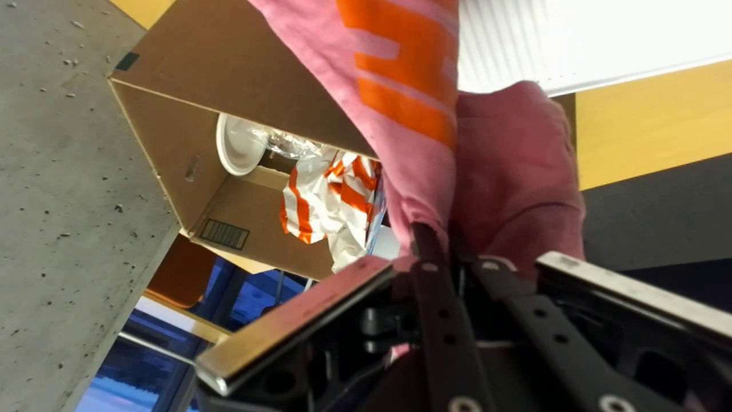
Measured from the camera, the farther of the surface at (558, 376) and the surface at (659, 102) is the surface at (659, 102).
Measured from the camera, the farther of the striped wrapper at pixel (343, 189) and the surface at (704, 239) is the surface at (704, 239).
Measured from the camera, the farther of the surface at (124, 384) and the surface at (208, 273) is the surface at (124, 384).
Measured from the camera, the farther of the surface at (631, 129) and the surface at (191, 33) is the surface at (631, 129).
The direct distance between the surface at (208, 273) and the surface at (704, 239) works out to 241.0 centimetres.
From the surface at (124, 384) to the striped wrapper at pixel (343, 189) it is 354.8 centimetres.
